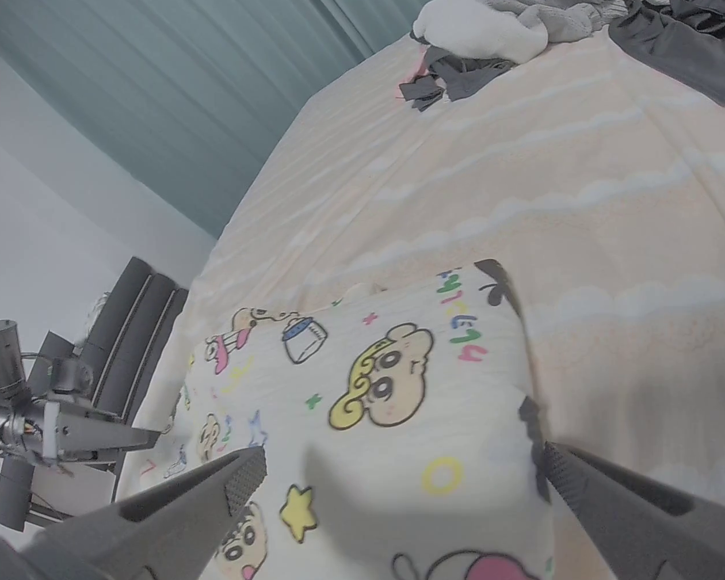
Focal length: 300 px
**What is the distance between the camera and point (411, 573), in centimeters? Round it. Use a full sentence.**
Point (411, 573) sits 6 cm from the camera.

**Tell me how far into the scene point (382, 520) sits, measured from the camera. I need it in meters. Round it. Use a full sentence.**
The z-distance from the camera to point (382, 520) is 0.08 m.

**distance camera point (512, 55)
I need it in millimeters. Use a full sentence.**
In camera coordinates, point (512, 55) has a depth of 269 mm.

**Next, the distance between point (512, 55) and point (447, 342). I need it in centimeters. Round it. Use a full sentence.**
The Euclidean distance from point (512, 55) to point (447, 342) measures 36 cm.

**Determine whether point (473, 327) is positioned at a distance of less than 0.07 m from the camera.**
No

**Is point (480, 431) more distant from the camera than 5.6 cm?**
Yes

